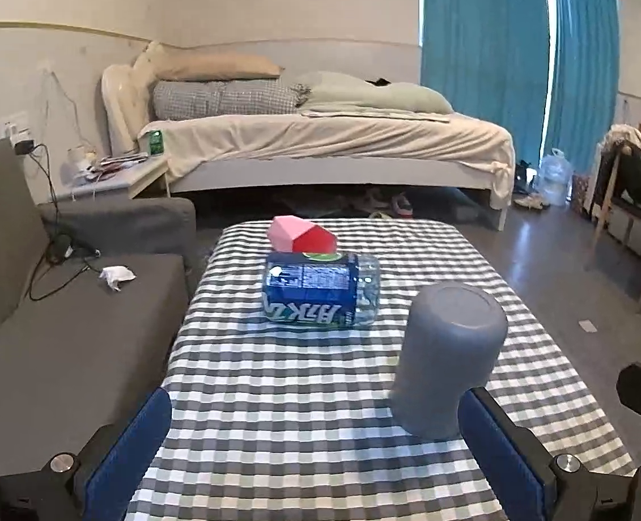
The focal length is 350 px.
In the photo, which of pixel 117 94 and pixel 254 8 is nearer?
pixel 117 94

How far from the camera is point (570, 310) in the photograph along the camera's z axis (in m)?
1.192

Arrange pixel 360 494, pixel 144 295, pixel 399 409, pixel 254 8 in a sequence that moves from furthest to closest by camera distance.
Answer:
pixel 254 8, pixel 144 295, pixel 399 409, pixel 360 494

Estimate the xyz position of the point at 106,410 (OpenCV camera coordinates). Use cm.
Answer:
(-35.4, 24.0, 45.8)

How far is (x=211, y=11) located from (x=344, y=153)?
2.159 m

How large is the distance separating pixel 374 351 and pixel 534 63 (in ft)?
13.070

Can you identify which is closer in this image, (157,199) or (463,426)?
(463,426)

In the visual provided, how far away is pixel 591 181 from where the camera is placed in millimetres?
2125

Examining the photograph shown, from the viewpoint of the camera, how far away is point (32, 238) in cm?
78.7

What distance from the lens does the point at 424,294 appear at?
0.714 ft

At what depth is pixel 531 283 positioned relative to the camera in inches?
54.55

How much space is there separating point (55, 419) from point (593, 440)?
2.383 feet

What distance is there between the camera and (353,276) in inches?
12.37

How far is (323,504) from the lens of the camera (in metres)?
0.182

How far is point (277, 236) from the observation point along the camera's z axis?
1.444ft

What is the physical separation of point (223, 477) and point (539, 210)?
9.205ft

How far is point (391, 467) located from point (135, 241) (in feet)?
3.132

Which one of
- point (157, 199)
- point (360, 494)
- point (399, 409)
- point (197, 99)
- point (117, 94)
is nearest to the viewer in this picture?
point (360, 494)

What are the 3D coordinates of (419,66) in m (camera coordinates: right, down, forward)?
(0.923, -1.837, 2.811)

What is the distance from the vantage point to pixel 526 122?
3064 mm

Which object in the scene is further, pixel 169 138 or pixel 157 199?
pixel 169 138

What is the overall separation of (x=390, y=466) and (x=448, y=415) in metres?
0.054

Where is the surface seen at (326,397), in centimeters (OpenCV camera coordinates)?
(0.5, 11.0, 26.5)
